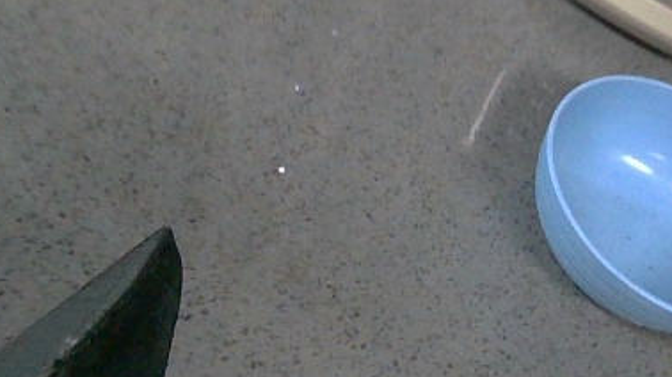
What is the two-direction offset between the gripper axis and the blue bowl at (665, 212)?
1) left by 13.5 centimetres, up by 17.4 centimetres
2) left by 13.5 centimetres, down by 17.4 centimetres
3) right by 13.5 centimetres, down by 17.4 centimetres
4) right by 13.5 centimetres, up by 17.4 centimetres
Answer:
3
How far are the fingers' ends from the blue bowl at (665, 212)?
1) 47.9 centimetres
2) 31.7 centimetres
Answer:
2
